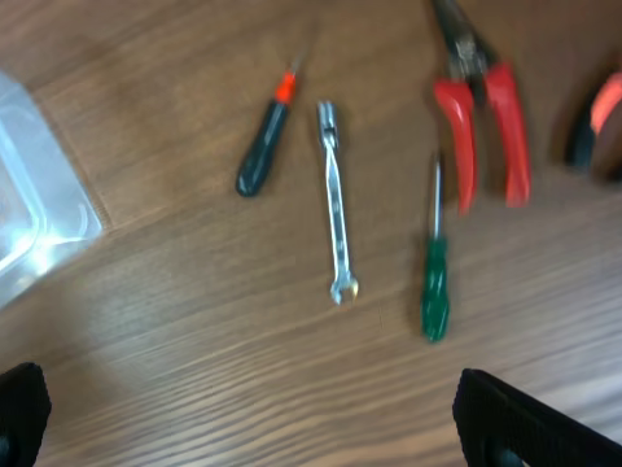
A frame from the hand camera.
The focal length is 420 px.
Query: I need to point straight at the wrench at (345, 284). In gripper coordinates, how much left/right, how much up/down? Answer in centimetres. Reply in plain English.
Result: Move the gripper 7.1 centimeters right and 9.7 centimeters down.
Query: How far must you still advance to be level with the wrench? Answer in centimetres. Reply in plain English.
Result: 20.2 centimeters forward.
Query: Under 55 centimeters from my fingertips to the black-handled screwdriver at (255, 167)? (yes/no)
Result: yes
